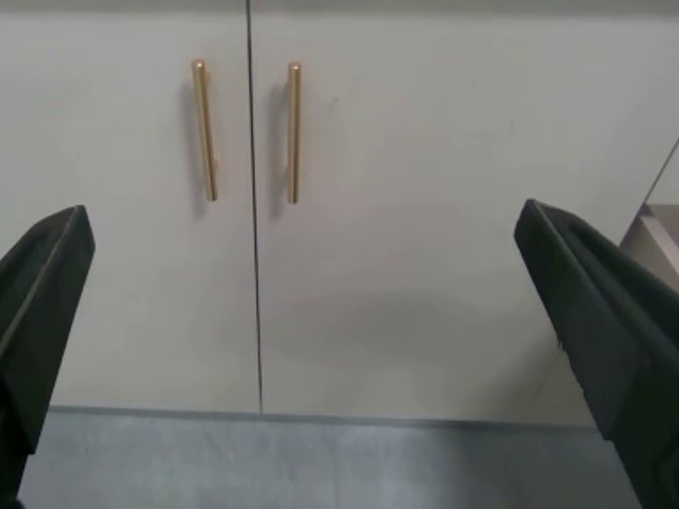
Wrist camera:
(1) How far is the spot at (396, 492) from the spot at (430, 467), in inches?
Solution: 2.7
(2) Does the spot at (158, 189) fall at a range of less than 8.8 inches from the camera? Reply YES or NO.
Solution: NO
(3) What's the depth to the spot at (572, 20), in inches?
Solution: 16.6
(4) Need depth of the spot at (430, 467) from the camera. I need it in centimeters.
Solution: 90.3
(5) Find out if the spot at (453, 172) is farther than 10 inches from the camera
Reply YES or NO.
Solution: YES
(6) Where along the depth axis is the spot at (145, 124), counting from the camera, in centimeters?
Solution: 45.3
